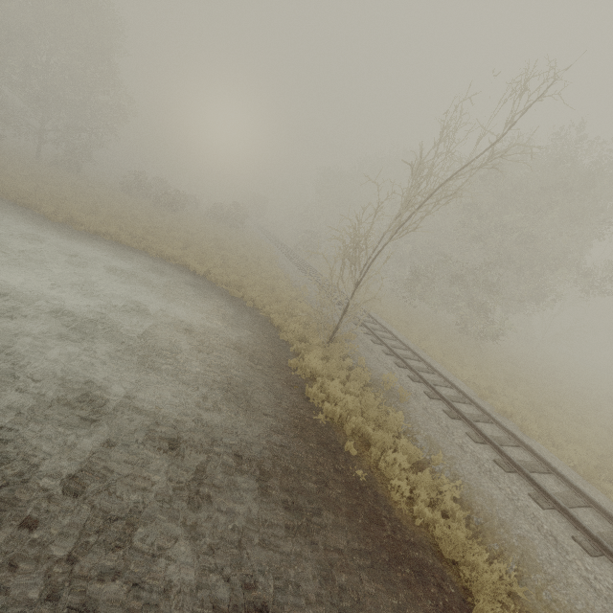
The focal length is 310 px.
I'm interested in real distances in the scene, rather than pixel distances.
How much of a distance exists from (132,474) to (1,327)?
5.57m

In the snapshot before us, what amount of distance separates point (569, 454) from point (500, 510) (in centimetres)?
663

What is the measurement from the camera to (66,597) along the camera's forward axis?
3584mm

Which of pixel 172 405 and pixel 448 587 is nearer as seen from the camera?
pixel 448 587

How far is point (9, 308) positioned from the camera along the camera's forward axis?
826 centimetres

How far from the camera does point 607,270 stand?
19.1m

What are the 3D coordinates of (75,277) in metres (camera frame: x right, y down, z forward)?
(-8.61, -1.09, 11.41)

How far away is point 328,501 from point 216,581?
246cm

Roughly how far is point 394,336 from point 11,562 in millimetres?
14694

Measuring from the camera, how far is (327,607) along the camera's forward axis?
14.3 ft

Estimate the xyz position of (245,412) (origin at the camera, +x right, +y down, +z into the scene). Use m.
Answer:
(-1.52, 2.64, 7.65)

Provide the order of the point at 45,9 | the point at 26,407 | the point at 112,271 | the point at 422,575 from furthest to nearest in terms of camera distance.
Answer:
the point at 45,9, the point at 112,271, the point at 26,407, the point at 422,575

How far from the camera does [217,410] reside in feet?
24.2

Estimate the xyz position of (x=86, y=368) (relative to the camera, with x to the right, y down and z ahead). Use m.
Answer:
(-5.16, 1.45, 7.19)

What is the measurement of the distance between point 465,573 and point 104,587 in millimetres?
5520

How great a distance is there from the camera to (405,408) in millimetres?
9609

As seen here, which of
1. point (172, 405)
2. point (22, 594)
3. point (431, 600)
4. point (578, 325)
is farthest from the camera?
point (578, 325)

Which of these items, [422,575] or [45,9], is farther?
[45,9]

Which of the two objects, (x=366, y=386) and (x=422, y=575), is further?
(x=366, y=386)

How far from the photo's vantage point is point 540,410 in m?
14.5
